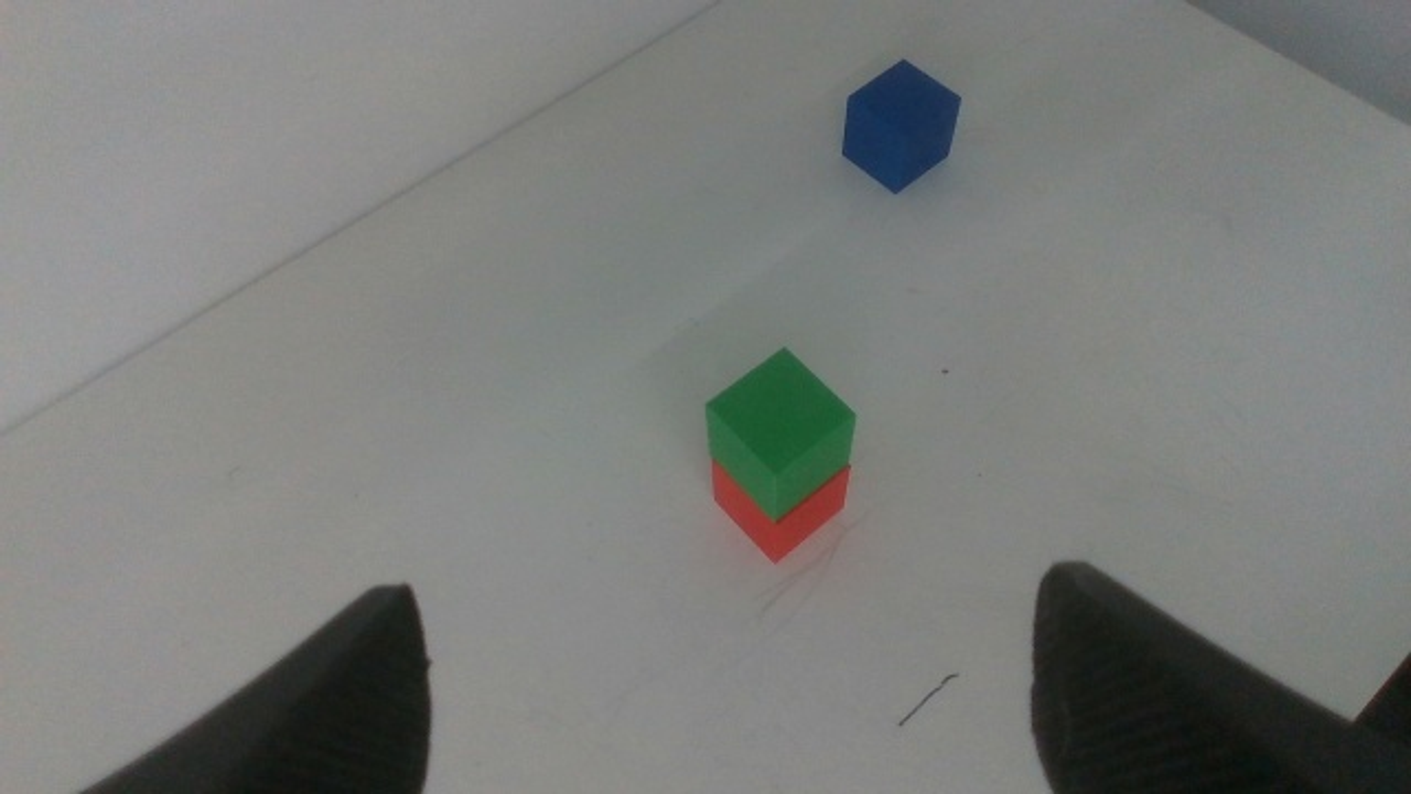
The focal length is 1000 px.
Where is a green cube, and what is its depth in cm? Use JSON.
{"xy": [781, 422], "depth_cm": 43.8}
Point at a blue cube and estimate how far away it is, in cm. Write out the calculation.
Location: (905, 109)
Opposite edges: (856, 92), (944, 158)
Size in the image = √((944 - 856)² + (158 - 92)²) = 110 px
Physical size ≈ 7.3 cm
Distance = focal length · physical size / size in the image = 1000 · 7.3 / 110 = 66.4 cm
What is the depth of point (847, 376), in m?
0.59
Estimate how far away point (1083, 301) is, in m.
0.60
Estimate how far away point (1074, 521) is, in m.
0.53
